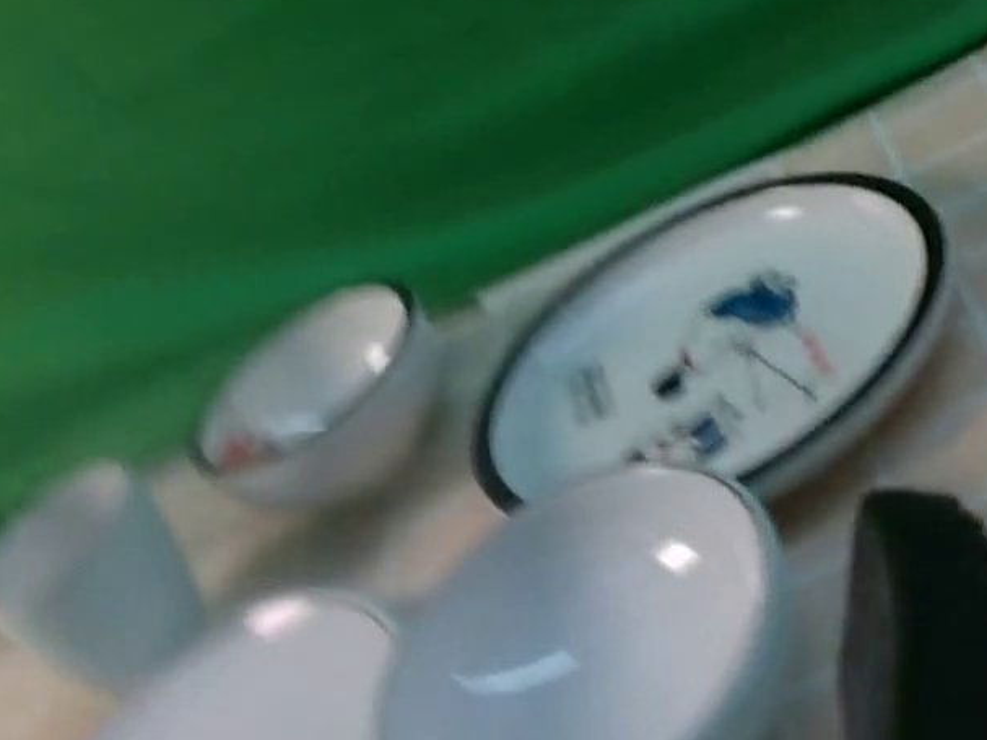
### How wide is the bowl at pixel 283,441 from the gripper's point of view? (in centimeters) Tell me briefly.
To grasp the bowl at pixel 283,441, the gripper must open about 10.3 centimeters.

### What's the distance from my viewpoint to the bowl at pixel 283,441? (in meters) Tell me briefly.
The estimated depth of the bowl at pixel 283,441 from the camera is 0.625 meters.

